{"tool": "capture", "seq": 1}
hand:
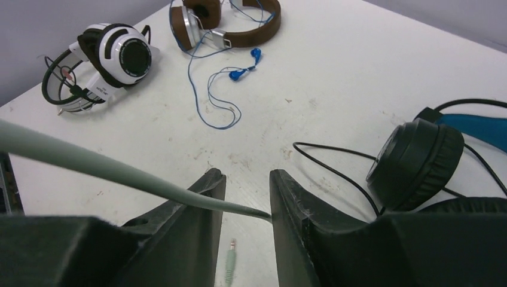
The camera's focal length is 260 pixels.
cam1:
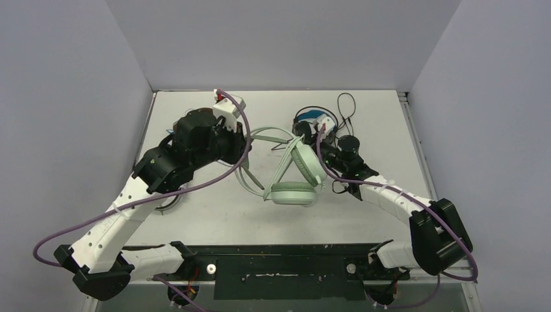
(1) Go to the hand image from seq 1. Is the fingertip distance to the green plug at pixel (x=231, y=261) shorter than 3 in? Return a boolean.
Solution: False
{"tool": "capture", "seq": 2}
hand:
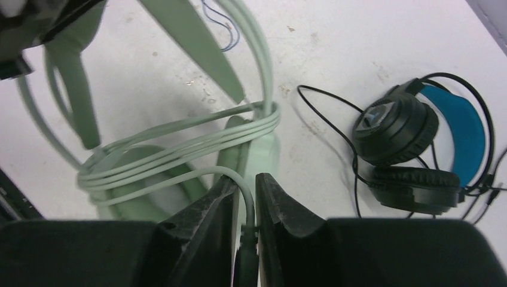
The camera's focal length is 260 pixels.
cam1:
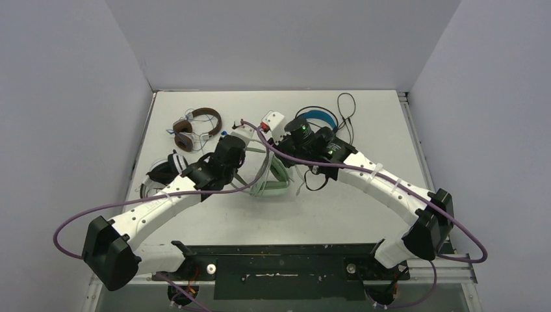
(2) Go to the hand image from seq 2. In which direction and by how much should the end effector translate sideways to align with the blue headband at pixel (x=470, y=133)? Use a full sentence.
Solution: The horizontal offset in the image from the tool tip to the blue headband at pixel (x=470, y=133) is 13.0 in right.
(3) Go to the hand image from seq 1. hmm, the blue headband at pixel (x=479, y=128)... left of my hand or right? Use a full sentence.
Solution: Aligning the TCP with the blue headband at pixel (x=479, y=128) requires a shift to the right.
